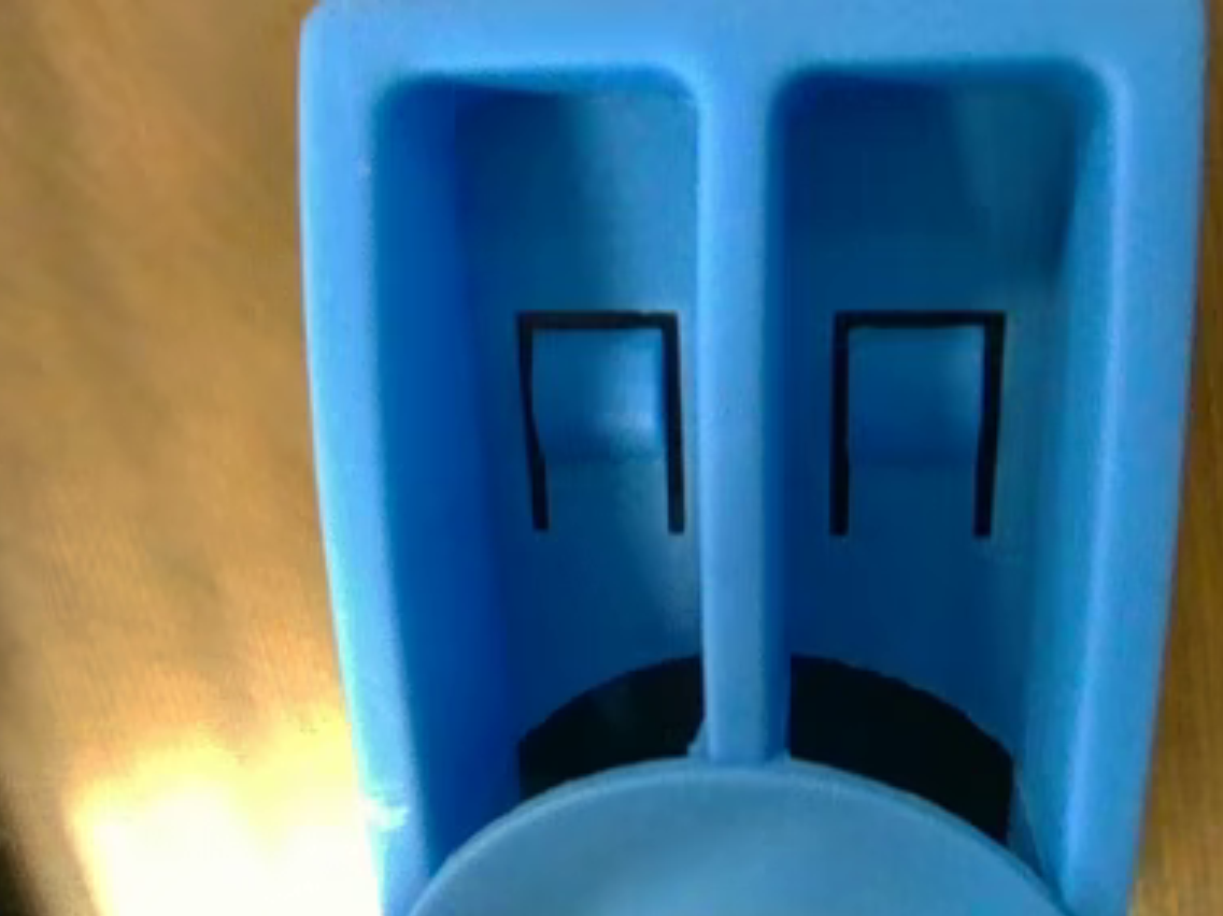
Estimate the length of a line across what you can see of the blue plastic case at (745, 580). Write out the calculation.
True size ~ 5.2 cm
Endpoints: (333, 580), (1169, 580)
Size in pixels = 1169 - 333 = 836 px
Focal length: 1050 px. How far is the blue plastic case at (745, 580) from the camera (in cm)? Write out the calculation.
Distance = focal length * true size / size in pixels = 1050 * 5.2 / 836 = 6.5 cm
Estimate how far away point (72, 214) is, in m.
0.168
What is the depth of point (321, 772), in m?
0.183
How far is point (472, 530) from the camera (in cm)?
7.3
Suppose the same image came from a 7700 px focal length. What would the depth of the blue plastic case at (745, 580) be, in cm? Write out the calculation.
Distance = focal length * true size / size in pixels = 7700 * 5.2 / 836 = 47.9 cm
